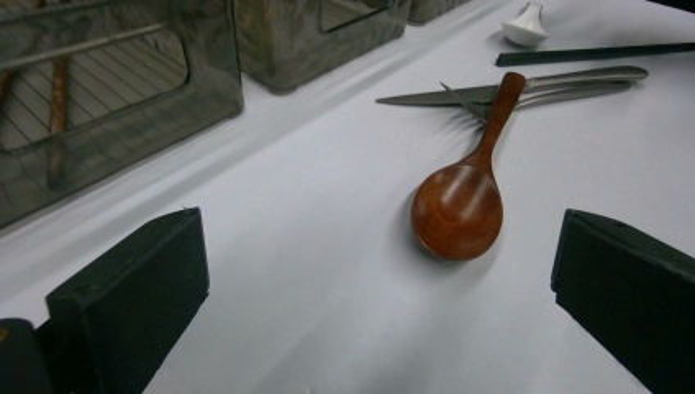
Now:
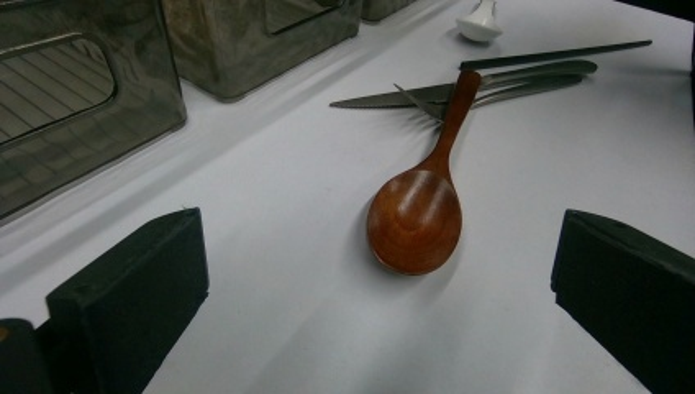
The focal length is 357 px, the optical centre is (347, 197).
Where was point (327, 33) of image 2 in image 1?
[375, 33]
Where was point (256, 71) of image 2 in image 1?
[308, 66]
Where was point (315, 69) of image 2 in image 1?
[362, 67]
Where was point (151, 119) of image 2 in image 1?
[214, 106]
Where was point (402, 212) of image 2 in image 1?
[444, 204]
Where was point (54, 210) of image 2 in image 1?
[129, 183]
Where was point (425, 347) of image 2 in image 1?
[462, 330]
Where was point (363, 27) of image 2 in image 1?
[408, 28]
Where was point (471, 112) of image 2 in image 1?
[514, 113]
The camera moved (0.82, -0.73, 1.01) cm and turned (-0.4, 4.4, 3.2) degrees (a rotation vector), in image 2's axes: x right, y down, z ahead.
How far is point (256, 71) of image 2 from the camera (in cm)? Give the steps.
In image 1: (308, 66)
Lens distortion: small
With the camera's turn undone = (308, 66) rotated by (0.4, -4.4, -3.2) degrees = (272, 65)
Disparity in x = 272 - 256 = 16 px
Pixels from centre = 272 - 347 = -75 px
Depth = (focal length * move right - pixels from centre * move ahead) / disparity = (357 * 0.82 - (-75) * 1.01) / 16 = (292.74 - (-75.75)) / 16 = 368.49 / 16 = 23.0 cm
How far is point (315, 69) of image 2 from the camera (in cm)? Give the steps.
In image 1: (362, 67)
Lens distortion: small
With the camera's turn undone = (362, 67) rotated by (0.4, -4.4, -3.2) degrees = (327, 64)
Disparity in x = 327 - 315 = 12 px
Pixels from centre = 327 - 347 = -20 px
Depth = (focal length * move right - pixels from centre * move ahead) / disparity = (357 * 0.82 - (-20) * 1.01) / 12 = (292.74 - (-20.2)) / 12 = 312.94 / 12 = 26.1 cm
